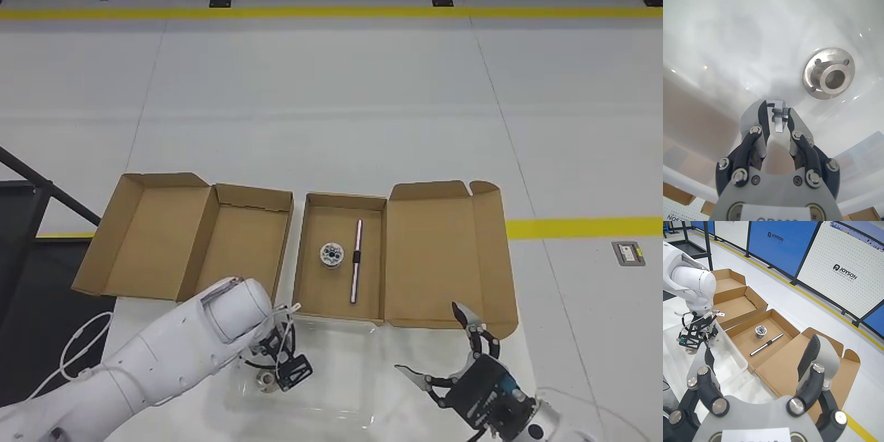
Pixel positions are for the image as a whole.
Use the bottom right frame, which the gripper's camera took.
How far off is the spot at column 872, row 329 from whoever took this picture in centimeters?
~176.9 cm

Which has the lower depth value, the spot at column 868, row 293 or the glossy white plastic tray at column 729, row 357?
the glossy white plastic tray at column 729, row 357

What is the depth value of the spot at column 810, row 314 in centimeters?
~148.6 cm

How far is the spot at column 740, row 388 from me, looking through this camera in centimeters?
~37.6 cm

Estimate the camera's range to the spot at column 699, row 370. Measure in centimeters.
~7.4 cm

